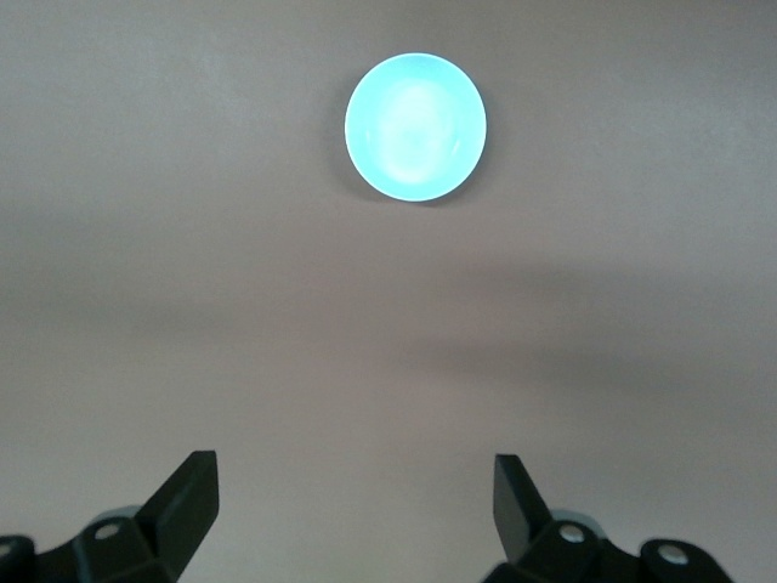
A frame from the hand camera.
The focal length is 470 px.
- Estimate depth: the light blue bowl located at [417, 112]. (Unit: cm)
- 43 cm.
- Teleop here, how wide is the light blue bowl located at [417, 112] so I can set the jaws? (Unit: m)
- 0.12 m.
